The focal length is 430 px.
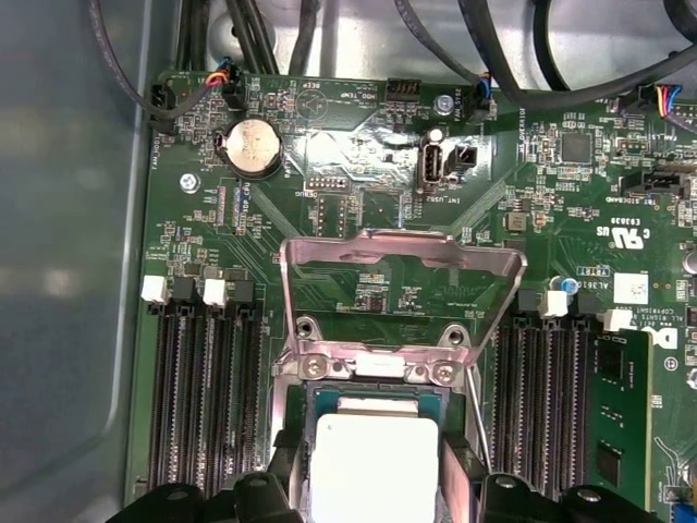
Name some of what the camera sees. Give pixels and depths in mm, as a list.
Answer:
- cpu (376, 463): 143 mm

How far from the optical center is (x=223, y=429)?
0.512 ft

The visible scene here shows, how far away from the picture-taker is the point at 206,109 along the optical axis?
16.3 centimetres

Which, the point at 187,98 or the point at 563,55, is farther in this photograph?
the point at 563,55

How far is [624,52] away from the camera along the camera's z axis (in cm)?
18.1

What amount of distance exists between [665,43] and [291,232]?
17.7cm

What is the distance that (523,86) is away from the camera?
0.588 ft

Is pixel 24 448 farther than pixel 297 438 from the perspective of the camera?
No

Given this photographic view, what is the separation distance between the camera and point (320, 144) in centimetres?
16.4

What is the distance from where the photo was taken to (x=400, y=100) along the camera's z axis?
6.49 inches

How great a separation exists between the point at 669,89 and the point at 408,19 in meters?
0.10

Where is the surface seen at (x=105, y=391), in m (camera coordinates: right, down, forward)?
(-0.082, 0.043, 0.145)

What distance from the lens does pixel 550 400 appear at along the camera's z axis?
0.512 ft

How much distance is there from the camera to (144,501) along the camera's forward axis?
0.10 metres

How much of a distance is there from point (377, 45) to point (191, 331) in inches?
5.39

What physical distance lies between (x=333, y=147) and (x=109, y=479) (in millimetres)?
143

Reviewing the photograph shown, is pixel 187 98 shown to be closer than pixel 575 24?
Yes

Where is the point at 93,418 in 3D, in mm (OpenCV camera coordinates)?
(-83, 50, 140)
